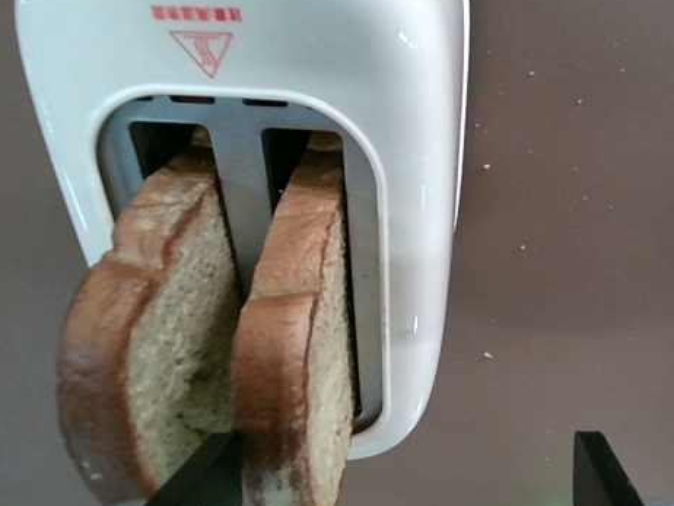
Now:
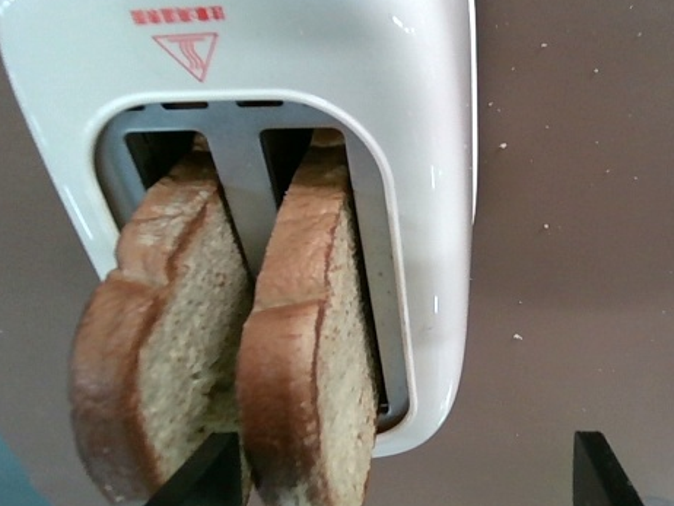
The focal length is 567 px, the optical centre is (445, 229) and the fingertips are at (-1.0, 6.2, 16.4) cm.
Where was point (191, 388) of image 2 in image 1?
[174, 373]
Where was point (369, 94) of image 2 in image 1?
[370, 102]
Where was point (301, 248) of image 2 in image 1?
[298, 242]
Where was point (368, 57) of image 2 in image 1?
[372, 67]
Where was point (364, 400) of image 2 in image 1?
[344, 398]
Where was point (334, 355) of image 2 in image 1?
[323, 347]
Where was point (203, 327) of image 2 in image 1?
[190, 314]
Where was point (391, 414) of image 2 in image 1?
[364, 417]
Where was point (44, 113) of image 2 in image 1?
[53, 97]
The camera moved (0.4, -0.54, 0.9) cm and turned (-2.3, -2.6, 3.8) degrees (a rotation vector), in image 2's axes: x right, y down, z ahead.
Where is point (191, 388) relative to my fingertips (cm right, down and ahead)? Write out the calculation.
In image 1: (174, 373)
Lens distortion: small
Corrected for the turn = (174, 373) rotated by (2.3, 2.6, -3.8) degrees = (216, 363)
Disparity in x = 216 - 191 = 25 px
Pixels from centre = 216 - 445 = -229 px
Depth = (focal length * move right - pixels from centre * move ahead) / disparity = (567 * 0.4 - (-229) * 0.9) / 25 = (226.8 - (-206.1)) / 25 = 432.9 / 25 = 17.3 cm
Right of the camera = (x - centre x) * depth / focal length = (191 - 445) * 17.3 / 567 = -7.7 cm
Down from the camera = (y - centre y) * depth / focal length = (388 - 229) * 17.3 / 567 = 4.9 cm
Offset = (right, down, depth) - fingertips = (-7.7, 4.9, 17.3) - (-1.0, 6.2, 16.4) = (-6.7, -1.3, 0.9) cm
Between the fingers? no
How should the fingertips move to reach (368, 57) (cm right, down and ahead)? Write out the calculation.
In image 1: (372, 67)
Lens distortion: small
Corrected for the turn = (372, 67) rotated by (2.3, 2.6, -3.8) degrees = (386, 47)
Disparity in x = 386 - 368 = 18 px
Pixels from centre = 386 - 445 = -59 px
Depth = (focal length * move right - pixels from centre * move ahead) / disparity = (567 * 0.4 - (-59) * 0.9) / 18 = (226.8 - (-53.1)) / 18 = 279.9 / 18 = 15.5 cm
Right of the camera = (x - centre x) * depth / focal length = (368 - 445) * 15.5 / 567 = -2.1 cm
Down from the camera = (y - centre y) * depth / focal length = (57 - 229) * 15.5 / 567 = -4.7 cm
Offset = (right, down, depth) - fingertips = (-2.1, -4.7, 15.5) - (-1.0, 6.2, 16.4) = (-1.1, -10.9, -0.9) cm
Between the fingers? no
